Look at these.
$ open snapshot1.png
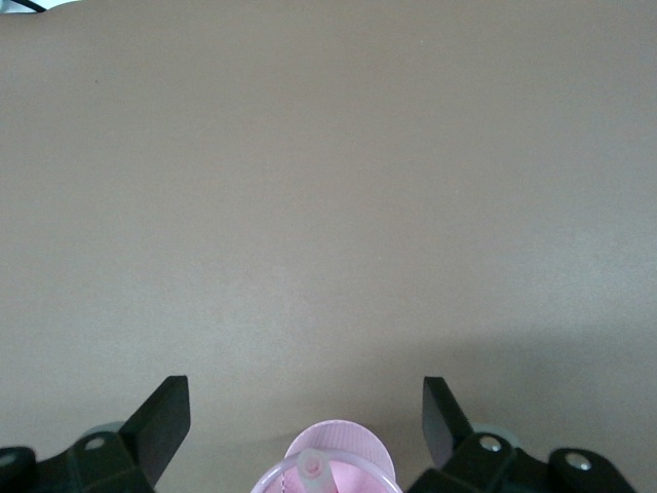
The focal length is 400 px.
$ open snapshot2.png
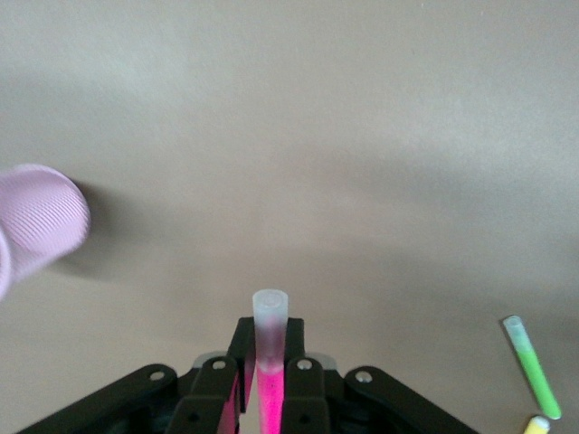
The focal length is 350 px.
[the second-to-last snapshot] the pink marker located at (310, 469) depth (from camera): 7.6 inches.
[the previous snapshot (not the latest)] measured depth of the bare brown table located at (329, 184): 13.1 inches.
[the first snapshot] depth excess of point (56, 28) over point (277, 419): 3.6 inches.
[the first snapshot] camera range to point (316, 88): 13.9 inches.
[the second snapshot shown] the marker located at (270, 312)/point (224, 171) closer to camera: The marker located at (270, 312).
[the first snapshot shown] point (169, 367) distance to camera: 12.1 inches.
